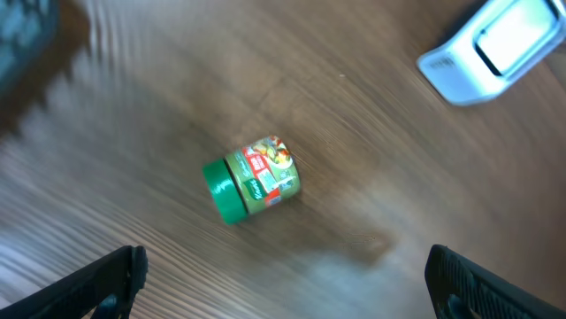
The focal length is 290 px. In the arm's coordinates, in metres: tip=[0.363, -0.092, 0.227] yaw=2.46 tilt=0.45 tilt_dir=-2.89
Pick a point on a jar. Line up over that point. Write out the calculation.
Jar: pixel (252, 178)
Where the gripper would land: (229, 178)
Gap right in the picture ≈ 0.021 m
Gap up in the picture ≈ 0.000 m
Picture right, in the arm's axes = (cos(yaw), sin(yaw)) = (cos(2.46), sin(2.46)) = (-0.777, 0.630)
Picture up, in the arm's axes = (-sin(yaw), cos(yaw)) = (-0.630, -0.777)
Move = gap right · picture right + gap up · picture up = 0.021 · (-0.777, 0.630) + 0.000 · (-0.630, -0.777) = (-0.016, 0.013) m
Target = tip + move = (0.363, -0.092) + (-0.016, 0.013) = (0.347, -0.079) m
Length of the move = √((-0.016)² + 0.013²) = 0.021 m
Lined up to begin with (within 0.02 m)? 0.021 ≥ 0.02, so no
